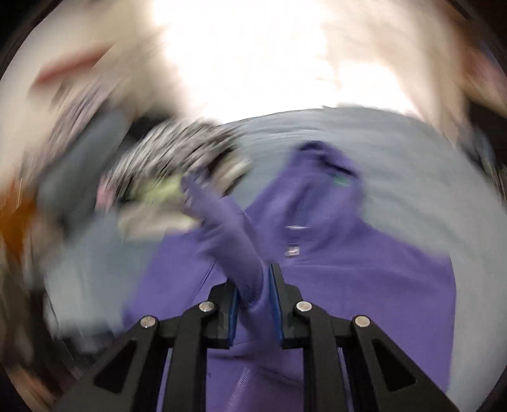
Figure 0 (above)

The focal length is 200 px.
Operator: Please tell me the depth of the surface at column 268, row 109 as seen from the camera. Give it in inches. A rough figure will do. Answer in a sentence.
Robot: The surface at column 268, row 109 lies at roughly 43 inches from the camera.
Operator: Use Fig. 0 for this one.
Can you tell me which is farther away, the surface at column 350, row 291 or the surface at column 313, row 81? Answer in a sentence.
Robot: For the surface at column 350, row 291 versus the surface at column 313, row 81, the deeper object is the surface at column 313, row 81.
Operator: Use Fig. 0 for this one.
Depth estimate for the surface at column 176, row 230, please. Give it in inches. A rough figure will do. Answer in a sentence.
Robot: The z-distance from the camera to the surface at column 176, row 230 is 15 inches.
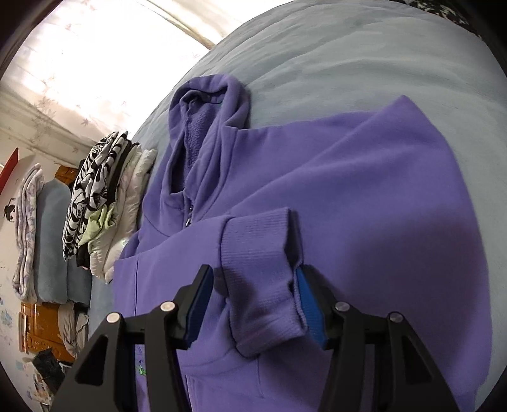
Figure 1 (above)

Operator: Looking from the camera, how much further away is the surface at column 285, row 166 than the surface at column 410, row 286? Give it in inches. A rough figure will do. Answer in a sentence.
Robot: The distance from the camera to the surface at column 285, row 166 minus the distance to the surface at column 410, row 286 comes out to 3 inches.
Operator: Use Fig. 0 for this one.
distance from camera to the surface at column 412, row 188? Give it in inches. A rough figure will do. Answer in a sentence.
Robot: Seen from the camera, the surface at column 412, row 188 lies at a depth of 12 inches.
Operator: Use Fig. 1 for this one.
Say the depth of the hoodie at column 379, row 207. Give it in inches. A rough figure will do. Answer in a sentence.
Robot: The range from the camera to the hoodie at column 379, row 207 is 4 inches.
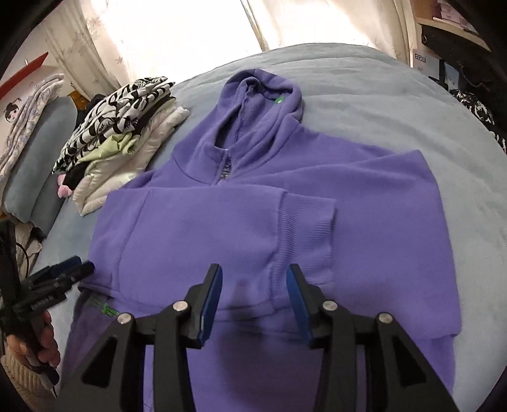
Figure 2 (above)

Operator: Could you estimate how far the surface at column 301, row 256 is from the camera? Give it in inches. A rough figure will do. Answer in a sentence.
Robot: The surface at column 301, row 256 has a depth from the camera of 6 inches.
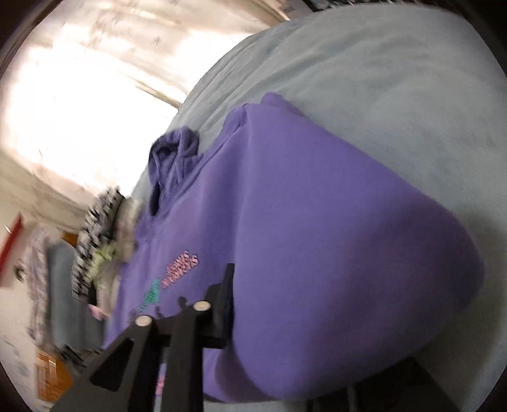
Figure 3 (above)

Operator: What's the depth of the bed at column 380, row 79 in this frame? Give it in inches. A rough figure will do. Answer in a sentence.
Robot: Along the camera's viewing axis, the bed at column 380, row 79 is 4 inches out.
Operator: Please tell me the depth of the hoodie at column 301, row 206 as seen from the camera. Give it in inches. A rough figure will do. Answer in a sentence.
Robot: The hoodie at column 301, row 206 sits 4 inches from the camera.
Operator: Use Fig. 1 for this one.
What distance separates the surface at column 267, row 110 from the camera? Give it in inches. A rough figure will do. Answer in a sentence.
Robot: From the lens, the surface at column 267, row 110 is about 8 inches away.
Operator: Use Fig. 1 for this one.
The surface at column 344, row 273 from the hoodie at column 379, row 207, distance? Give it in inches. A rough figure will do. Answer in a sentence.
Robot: The vector from the surface at column 344, row 273 to the hoodie at column 379, row 207 has a length of 2 inches.
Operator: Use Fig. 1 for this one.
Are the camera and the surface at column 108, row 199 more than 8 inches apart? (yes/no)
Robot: yes
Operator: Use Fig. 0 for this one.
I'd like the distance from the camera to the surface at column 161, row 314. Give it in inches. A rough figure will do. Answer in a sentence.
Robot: The surface at column 161, row 314 is at a depth of 9 inches.
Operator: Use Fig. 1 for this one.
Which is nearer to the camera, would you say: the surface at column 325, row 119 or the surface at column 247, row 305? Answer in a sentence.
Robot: Of the surface at column 325, row 119 and the surface at column 247, row 305, the lower depth value goes to the surface at column 247, row 305.
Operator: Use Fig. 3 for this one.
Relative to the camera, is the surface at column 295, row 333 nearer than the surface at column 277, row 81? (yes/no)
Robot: yes
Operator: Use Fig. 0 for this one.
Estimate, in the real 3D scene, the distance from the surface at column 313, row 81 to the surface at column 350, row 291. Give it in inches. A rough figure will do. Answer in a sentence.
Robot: Taking depth into account, the surface at column 313, row 81 and the surface at column 350, row 291 are 44 inches apart.
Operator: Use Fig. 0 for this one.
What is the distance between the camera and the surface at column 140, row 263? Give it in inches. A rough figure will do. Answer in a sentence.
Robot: The depth at the surface at column 140, row 263 is 15 inches.
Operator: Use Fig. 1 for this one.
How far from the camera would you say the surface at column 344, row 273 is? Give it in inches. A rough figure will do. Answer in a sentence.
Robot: From where the picture was taken, the surface at column 344, row 273 is about 4 inches away.
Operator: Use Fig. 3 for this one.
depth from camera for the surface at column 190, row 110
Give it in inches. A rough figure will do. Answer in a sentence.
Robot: The depth at the surface at column 190, row 110 is 23 inches.
